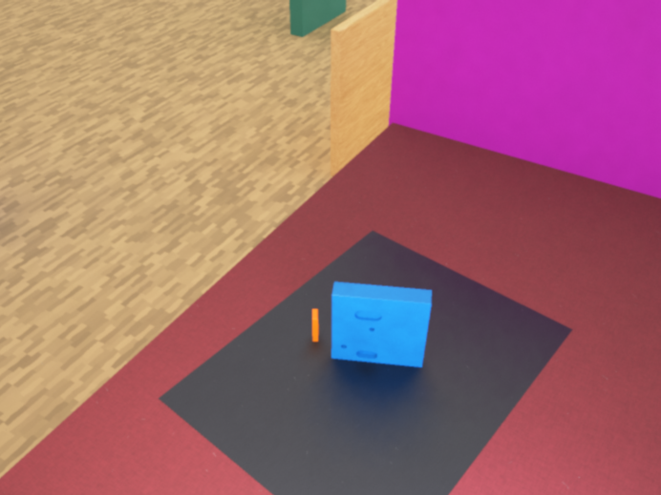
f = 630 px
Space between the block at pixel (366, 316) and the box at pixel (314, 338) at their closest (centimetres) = 2.8
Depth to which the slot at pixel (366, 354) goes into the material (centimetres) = 0.9
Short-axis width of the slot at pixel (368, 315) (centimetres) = 2.1
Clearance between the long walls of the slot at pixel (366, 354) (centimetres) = 1.8
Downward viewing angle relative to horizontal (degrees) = 40
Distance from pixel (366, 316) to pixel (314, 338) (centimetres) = 13.3
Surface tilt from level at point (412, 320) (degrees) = 90
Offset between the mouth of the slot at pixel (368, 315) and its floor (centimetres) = 0.6
